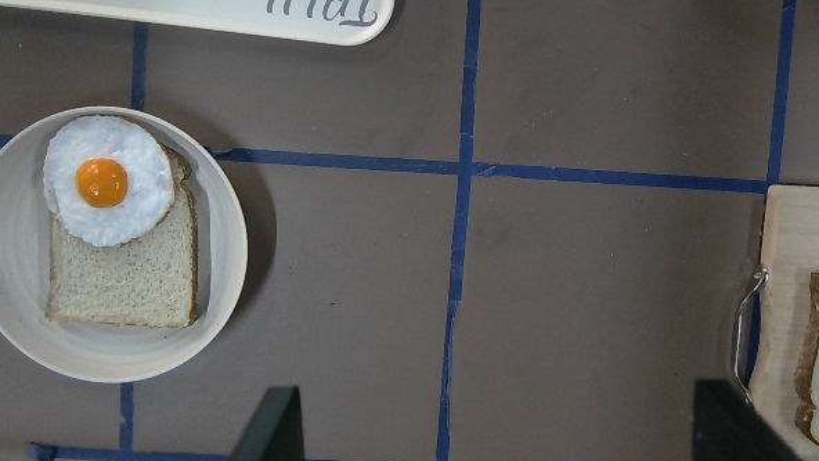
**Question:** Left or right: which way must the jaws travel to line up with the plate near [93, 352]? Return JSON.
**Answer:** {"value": "left"}

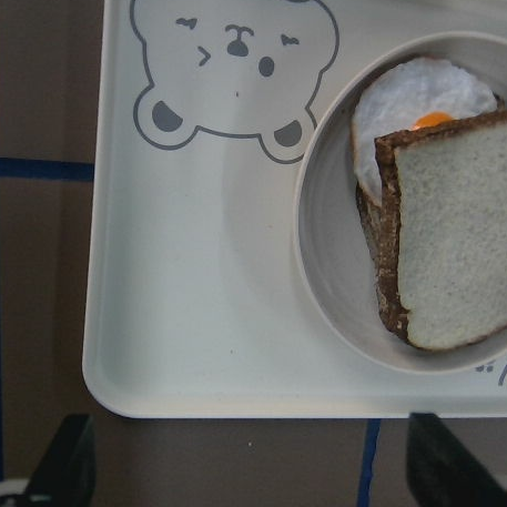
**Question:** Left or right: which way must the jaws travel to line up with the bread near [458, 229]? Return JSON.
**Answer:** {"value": "right"}

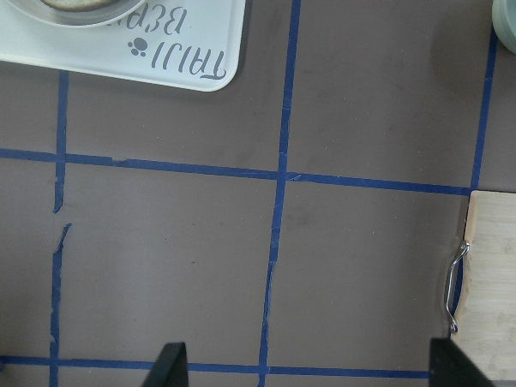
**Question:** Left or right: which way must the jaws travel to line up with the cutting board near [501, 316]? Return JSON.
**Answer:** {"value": "right"}

